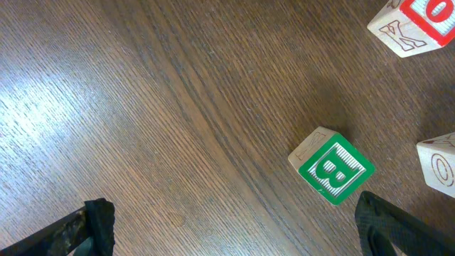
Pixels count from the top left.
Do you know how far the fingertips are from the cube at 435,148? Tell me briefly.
roughly 5.0 inches

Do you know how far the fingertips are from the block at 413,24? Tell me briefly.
roughly 4.9 inches

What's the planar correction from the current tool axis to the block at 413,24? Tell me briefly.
Move 3.6 inches right and 2.7 inches up.

